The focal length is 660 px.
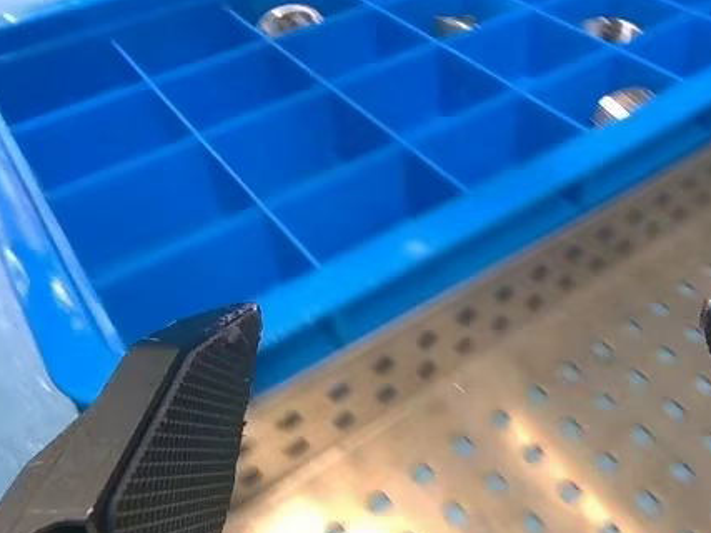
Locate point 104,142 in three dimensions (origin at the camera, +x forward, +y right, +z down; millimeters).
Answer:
(293, -108, -54)

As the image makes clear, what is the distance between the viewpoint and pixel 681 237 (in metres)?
0.253

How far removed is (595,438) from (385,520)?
0.227 feet

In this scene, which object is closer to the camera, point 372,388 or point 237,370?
point 237,370

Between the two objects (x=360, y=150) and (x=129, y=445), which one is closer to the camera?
(x=129, y=445)

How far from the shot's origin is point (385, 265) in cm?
18.5

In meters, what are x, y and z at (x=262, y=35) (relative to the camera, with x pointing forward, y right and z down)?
(0.322, -0.045, -0.112)

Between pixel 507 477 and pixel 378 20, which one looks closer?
pixel 507 477

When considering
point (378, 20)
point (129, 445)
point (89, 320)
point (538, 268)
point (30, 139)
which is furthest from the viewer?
point (378, 20)

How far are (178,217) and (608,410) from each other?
18.0cm

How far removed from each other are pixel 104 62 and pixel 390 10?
14.4 cm

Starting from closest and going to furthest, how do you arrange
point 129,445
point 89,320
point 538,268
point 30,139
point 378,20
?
point 129,445, point 89,320, point 538,268, point 30,139, point 378,20

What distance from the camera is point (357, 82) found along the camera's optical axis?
28.6cm

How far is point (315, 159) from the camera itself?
0.296 m

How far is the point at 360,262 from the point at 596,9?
0.254 m

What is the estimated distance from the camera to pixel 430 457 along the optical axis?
0.201 meters

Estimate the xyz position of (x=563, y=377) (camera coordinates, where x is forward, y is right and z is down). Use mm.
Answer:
(216, 69, 37)

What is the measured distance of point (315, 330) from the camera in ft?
0.594

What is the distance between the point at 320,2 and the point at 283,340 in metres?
0.263

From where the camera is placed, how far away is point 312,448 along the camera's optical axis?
20.3cm

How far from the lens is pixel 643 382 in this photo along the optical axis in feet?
0.698

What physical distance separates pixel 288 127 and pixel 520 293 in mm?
123

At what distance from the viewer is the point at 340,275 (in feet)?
0.605
